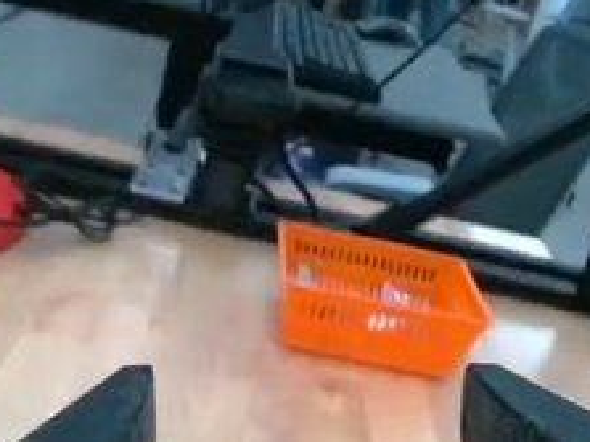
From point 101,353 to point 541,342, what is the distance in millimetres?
375

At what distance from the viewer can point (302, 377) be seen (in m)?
0.583

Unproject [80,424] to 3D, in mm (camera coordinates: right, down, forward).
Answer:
(-22, 21, 84)

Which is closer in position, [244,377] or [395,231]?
[244,377]

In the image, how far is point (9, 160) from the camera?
0.760 metres

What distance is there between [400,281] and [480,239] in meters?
0.230

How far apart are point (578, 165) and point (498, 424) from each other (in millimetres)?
1297

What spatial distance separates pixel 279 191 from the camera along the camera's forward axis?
90.0 cm

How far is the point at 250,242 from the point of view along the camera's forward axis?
767 millimetres

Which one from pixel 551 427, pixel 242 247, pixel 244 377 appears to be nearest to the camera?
pixel 551 427

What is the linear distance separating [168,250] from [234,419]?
0.225m

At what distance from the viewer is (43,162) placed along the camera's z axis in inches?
30.66

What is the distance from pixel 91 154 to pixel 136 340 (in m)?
0.296

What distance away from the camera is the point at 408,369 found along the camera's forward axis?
2.030ft

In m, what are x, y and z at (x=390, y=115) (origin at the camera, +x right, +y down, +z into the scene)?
(0.114, -0.129, 1.070)

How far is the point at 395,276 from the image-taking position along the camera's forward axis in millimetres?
699

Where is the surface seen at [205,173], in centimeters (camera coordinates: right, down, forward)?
(-8.4, -4.3, 77.9)

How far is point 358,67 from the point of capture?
1.113 m

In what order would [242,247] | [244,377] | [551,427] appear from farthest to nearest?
[242,247], [244,377], [551,427]

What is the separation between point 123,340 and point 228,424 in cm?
10.2

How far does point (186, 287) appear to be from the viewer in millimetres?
659
